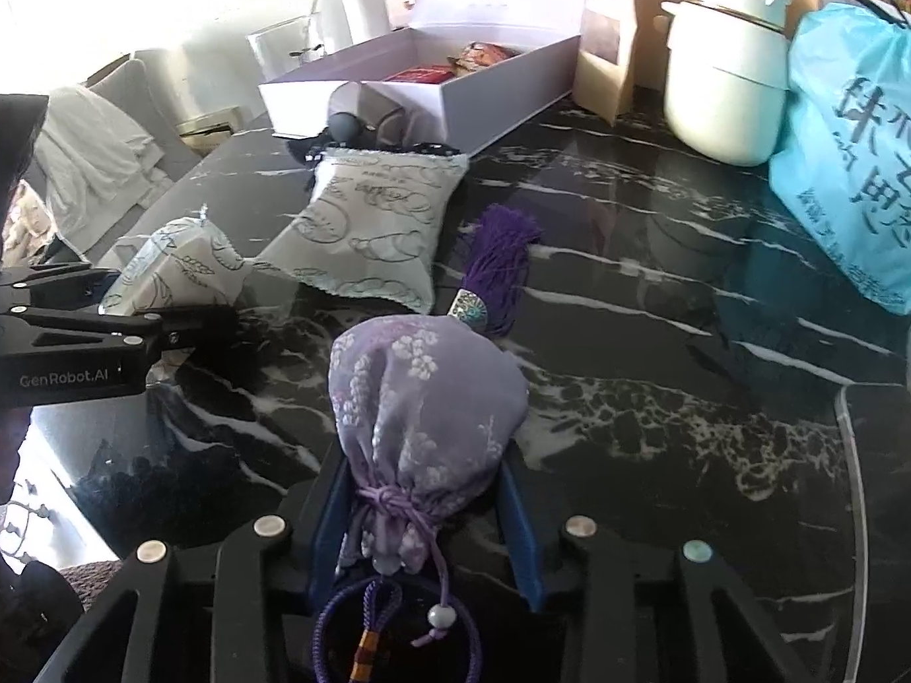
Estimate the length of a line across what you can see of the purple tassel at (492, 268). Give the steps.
Real span ≈ 2.8 cm
Opposite edges: (465, 260), (525, 279)
Span in the image = √((525 - 465)² + (279 - 260)²) = 63 px
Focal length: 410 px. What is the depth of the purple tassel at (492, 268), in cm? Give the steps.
Depth = focal length × real span / span in the image = 410 × 2.8 / 63 = 18.2 cm
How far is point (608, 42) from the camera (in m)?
0.224
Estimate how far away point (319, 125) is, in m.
0.298
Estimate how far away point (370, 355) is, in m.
0.110
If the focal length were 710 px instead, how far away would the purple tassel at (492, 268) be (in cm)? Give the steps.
Depth = focal length × real span / span in the image = 710 × 2.8 / 63 = 31.6 cm
